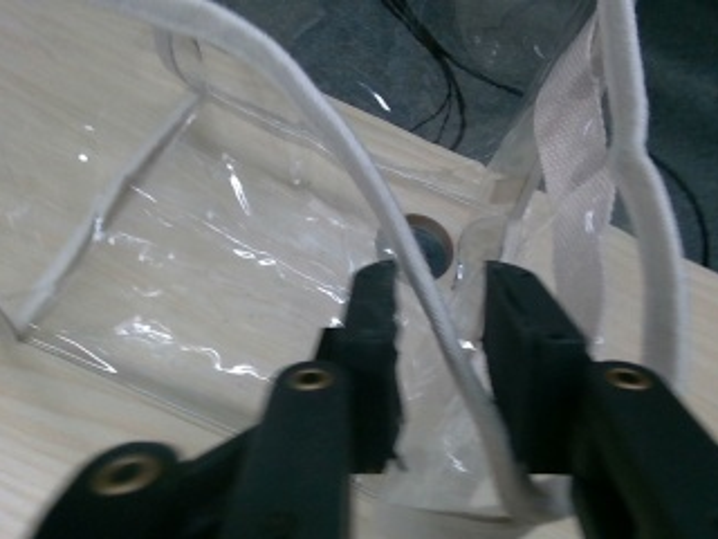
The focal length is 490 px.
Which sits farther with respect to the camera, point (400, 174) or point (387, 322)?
point (400, 174)

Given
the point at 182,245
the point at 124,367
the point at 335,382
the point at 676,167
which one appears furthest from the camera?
the point at 676,167

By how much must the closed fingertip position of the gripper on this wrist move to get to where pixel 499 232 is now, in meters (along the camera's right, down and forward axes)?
(0.077, -0.032, 0.214)

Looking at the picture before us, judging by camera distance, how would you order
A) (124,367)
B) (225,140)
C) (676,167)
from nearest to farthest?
(124,367) → (225,140) → (676,167)

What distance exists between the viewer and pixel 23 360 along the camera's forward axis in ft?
0.882

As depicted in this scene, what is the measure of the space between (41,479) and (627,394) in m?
0.277

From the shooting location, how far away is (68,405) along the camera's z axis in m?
0.262

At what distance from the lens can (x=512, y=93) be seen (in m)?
1.253

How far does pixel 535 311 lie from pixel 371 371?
3.0 cm

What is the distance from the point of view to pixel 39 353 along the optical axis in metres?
0.271

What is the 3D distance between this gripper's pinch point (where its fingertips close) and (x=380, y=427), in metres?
0.040

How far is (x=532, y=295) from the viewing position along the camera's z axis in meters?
0.088

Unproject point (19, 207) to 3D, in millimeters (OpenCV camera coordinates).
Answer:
(-200, -37, 304)

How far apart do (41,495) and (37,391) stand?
0.166ft

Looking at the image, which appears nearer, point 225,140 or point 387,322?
point 387,322

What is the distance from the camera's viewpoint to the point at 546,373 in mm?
74

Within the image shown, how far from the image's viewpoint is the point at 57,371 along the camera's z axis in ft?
0.879

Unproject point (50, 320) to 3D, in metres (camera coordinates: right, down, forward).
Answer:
(-0.167, 0.027, 0.278)

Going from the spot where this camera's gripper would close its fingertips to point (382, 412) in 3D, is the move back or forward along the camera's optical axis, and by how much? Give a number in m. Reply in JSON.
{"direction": "back", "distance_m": 0.032}

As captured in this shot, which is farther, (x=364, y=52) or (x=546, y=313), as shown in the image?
(x=364, y=52)

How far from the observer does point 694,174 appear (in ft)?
4.051

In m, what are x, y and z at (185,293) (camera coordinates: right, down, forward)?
(-0.100, 0.014, 0.291)

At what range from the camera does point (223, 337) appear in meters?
0.282

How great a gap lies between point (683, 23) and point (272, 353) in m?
1.847

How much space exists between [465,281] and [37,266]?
25.1 centimetres

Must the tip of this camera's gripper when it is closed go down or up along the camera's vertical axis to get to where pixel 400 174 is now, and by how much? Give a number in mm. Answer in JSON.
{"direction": "up", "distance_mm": 73}

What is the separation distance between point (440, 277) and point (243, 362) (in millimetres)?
130
